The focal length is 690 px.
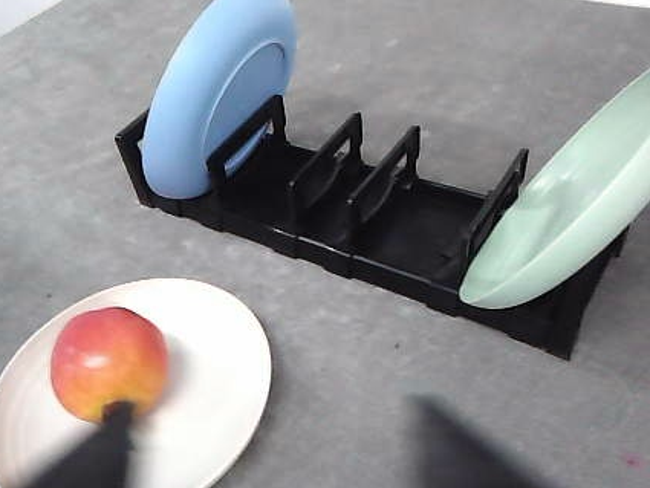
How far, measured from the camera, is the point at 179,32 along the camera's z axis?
2.944 feet

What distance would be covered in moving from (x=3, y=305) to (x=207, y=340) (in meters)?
0.196

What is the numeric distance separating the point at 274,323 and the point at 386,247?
0.368 feet

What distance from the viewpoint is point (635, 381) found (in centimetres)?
45.7

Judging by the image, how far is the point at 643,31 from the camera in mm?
749

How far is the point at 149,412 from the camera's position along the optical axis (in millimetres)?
476

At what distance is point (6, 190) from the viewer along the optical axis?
0.692 metres

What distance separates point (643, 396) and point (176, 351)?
1.040 feet

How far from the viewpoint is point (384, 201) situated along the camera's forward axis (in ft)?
1.909

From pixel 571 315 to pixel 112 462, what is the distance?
0.376 meters

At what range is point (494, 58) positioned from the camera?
2.464 ft

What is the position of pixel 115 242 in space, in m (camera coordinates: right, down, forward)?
(-0.190, -0.001, 0.615)

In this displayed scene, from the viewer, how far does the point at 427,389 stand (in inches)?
18.50

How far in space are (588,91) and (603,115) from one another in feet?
0.605

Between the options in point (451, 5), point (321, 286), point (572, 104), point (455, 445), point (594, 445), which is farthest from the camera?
point (451, 5)

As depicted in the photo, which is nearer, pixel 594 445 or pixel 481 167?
pixel 594 445

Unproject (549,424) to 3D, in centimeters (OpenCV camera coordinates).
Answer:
(13.9, 11.2, 44.2)

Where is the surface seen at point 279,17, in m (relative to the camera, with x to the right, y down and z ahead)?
(-0.037, -0.180, 0.553)

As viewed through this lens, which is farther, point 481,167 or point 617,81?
point 617,81

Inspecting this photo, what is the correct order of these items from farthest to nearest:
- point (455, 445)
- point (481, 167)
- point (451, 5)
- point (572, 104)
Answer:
1. point (451, 5)
2. point (572, 104)
3. point (481, 167)
4. point (455, 445)

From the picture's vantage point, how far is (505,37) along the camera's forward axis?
779mm

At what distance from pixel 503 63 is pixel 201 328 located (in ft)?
1.432

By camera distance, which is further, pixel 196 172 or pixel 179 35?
pixel 179 35
